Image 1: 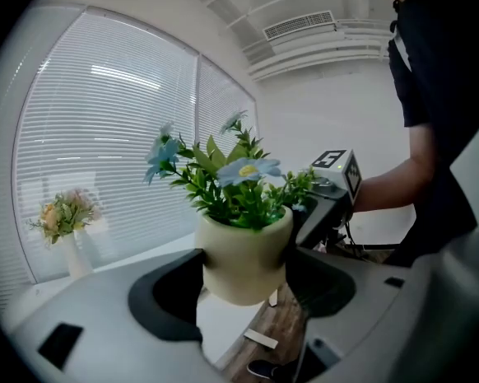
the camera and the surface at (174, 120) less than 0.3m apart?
nope
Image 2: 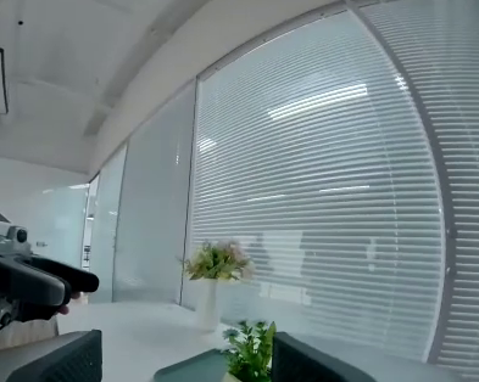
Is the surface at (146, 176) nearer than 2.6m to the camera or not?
yep
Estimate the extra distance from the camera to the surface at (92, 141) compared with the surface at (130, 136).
roughly 1.200m
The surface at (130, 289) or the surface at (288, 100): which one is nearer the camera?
the surface at (288, 100)
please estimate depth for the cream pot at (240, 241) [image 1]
roughly 0.073m
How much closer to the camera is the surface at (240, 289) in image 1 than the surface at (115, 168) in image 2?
1.787m
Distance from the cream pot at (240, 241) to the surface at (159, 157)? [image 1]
roughly 0.082m
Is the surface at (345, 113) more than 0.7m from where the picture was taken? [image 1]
yep
